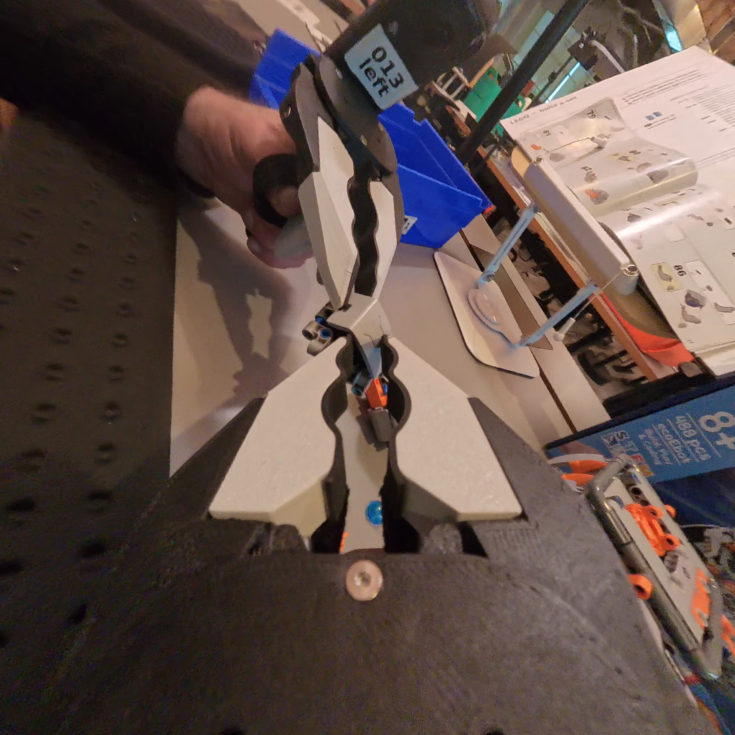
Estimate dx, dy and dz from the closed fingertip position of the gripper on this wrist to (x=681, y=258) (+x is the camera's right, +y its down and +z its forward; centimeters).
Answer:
(31.1, -9.3, 15.3)

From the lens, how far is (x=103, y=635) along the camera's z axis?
0.152ft

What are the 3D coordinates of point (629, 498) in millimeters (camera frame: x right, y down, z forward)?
(178, 89, 210)

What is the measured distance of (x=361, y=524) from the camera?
0.214 meters

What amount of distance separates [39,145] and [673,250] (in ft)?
1.773

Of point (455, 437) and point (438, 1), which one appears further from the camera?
point (438, 1)

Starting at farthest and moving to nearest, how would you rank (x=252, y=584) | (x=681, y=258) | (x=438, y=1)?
(x=681, y=258) → (x=438, y=1) → (x=252, y=584)

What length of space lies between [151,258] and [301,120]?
14.0 cm

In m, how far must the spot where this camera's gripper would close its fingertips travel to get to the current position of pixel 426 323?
0.257

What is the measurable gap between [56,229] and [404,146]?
0.539 metres

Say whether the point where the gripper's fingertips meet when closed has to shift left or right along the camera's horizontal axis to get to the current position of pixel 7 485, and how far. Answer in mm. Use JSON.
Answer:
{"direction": "left", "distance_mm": 145}

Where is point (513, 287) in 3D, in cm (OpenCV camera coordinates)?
(30.7, -16.9, 64.9)

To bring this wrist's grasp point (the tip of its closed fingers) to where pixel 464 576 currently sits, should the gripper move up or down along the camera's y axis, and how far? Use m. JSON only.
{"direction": "down", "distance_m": 0.049}

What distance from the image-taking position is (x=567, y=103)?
0.442 m

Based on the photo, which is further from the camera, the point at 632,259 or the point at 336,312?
the point at 632,259

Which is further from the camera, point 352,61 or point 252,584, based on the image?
point 352,61

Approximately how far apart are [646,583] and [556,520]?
0.158 metres

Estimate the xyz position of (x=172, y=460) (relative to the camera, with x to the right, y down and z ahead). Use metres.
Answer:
(-0.111, 0.053, 0.175)

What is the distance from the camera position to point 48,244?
17.9cm

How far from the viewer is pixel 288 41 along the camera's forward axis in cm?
35.4

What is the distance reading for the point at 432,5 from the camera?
0.152 metres

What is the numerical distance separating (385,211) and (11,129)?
24.9 cm

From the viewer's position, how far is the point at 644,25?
4641mm

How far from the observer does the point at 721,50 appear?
4604 millimetres

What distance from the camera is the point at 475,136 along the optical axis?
96.4 cm

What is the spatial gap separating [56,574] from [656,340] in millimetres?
1875

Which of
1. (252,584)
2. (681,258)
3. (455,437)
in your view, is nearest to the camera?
(252,584)
